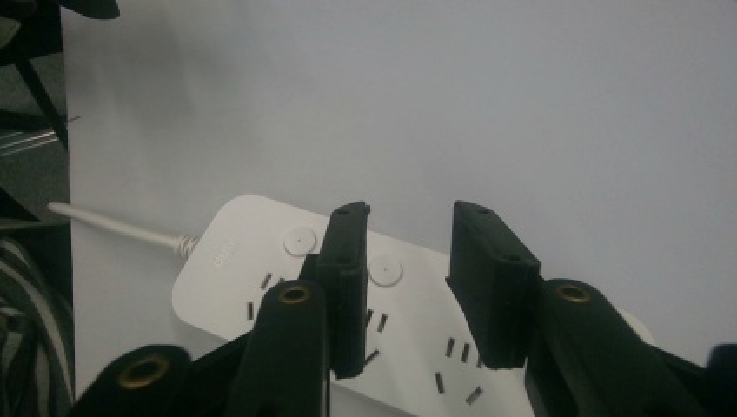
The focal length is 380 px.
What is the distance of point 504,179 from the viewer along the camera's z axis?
0.758ft

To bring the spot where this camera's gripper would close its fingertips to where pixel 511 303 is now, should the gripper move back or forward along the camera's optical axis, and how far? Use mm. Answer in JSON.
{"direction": "back", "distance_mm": 37}

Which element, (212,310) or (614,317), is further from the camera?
(212,310)

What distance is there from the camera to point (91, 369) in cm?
18.4

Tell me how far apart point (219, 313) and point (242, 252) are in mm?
29

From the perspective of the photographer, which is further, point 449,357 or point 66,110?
point 66,110

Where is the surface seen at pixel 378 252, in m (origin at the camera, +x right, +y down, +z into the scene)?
(0.005, 0.021, 0.177)

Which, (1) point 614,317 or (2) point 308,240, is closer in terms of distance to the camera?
(1) point 614,317

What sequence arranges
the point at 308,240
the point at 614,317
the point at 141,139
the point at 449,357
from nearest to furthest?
the point at 614,317 → the point at 449,357 → the point at 308,240 → the point at 141,139

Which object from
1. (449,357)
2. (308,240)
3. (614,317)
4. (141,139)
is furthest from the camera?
(141,139)

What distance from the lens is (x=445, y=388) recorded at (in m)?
0.15

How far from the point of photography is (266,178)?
0.24 metres

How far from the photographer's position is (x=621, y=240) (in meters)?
0.21

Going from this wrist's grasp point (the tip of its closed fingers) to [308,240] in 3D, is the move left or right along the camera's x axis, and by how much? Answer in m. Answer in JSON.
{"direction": "left", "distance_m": 0.037}

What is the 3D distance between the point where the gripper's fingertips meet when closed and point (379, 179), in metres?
0.12

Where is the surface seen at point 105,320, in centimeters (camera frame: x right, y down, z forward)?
(-13.7, 5.9, 19.6)

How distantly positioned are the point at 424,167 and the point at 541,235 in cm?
7.8

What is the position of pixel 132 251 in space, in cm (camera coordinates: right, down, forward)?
(-13.4, 2.5, 21.4)

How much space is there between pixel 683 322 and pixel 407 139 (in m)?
0.18

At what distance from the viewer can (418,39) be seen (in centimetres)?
29.5

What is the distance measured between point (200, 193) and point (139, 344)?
90 millimetres

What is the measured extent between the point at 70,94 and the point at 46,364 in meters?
0.19

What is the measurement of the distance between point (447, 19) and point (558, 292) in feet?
0.95

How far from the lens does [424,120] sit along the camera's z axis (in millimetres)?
255

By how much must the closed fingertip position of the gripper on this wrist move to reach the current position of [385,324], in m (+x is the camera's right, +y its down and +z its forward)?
(-0.002, 0.043, 0.049)

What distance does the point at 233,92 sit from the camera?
272 millimetres

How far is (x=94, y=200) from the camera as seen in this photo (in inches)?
9.09
